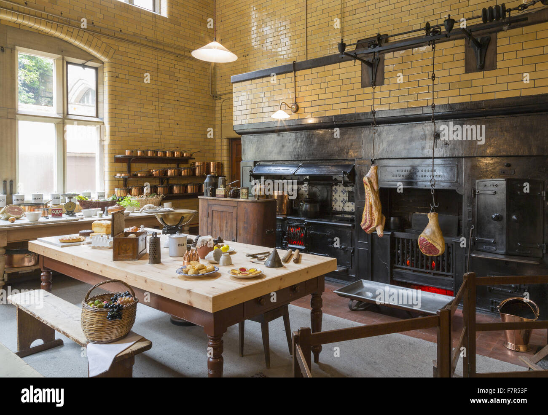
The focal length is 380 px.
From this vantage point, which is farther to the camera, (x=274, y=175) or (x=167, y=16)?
(x=167, y=16)

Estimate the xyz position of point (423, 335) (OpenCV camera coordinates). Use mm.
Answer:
(1510, 1298, 3807)

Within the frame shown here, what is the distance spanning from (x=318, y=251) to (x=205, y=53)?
330cm

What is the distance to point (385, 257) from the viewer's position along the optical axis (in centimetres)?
515

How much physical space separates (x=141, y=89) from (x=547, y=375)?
838cm

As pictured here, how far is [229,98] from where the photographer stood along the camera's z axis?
952 centimetres

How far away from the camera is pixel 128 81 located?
26.2ft

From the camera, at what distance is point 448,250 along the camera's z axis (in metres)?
4.68

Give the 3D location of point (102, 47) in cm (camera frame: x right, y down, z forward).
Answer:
(-343, -319, 749)

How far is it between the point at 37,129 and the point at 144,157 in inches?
77.8

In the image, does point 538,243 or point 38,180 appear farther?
point 38,180

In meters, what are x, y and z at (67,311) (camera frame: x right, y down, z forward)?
(-1.63, 0.83, 2.97)

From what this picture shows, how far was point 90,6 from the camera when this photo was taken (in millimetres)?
7301

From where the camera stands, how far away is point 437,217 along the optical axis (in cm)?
453

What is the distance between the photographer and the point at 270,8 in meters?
8.31

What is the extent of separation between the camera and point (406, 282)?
5.10 meters

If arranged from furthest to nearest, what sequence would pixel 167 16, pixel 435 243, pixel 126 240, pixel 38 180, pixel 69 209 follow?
pixel 167 16
pixel 38 180
pixel 69 209
pixel 435 243
pixel 126 240

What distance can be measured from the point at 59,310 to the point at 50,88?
582 centimetres

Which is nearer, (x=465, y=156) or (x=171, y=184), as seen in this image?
(x=465, y=156)

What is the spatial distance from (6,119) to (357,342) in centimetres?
673

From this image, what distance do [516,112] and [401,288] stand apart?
234 cm

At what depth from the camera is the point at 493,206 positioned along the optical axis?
4223 mm

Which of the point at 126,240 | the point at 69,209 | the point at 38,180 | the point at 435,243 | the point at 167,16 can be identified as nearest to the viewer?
the point at 126,240
